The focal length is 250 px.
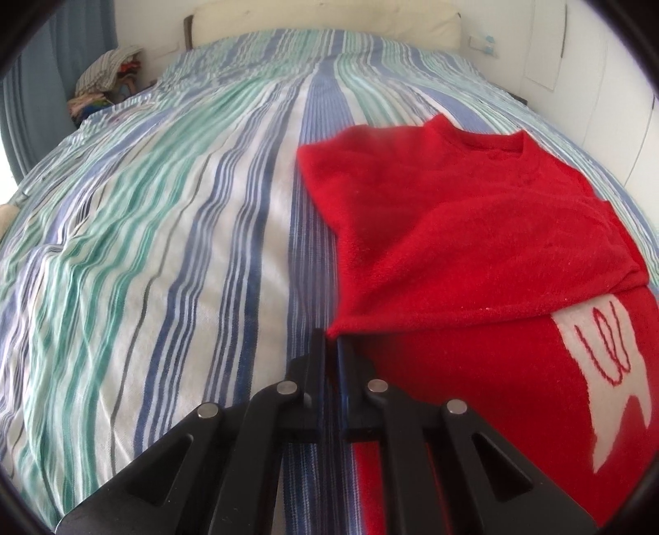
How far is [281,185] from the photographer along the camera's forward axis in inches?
6.11

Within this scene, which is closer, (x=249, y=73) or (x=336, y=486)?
(x=336, y=486)

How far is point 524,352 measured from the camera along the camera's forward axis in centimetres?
8.3

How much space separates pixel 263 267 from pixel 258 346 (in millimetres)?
39

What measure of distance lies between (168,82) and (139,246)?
4.272 feet

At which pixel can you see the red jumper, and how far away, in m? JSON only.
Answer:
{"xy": [466, 231], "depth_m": 0.121}

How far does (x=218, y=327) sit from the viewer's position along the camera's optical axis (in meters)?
0.095

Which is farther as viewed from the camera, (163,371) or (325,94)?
(325,94)

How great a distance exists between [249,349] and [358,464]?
59 mm

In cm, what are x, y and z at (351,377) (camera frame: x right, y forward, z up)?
(0.8, 7.8, -3.4)

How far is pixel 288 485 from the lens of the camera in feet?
0.216

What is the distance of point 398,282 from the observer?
0.109 meters

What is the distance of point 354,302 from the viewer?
0.105 meters

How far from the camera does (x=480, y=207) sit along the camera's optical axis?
131 mm

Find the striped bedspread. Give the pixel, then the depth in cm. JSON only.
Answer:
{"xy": [173, 231], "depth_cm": 13.0}

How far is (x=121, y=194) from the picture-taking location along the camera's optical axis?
0.160 m

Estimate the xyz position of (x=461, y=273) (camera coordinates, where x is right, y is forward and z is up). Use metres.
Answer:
(0.064, 0.108, 0.000)

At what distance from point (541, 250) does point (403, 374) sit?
11.5cm

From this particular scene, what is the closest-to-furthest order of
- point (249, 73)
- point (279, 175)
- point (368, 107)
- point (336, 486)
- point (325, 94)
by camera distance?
point (336, 486) < point (279, 175) < point (368, 107) < point (325, 94) < point (249, 73)

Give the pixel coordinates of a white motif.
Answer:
[610, 371]
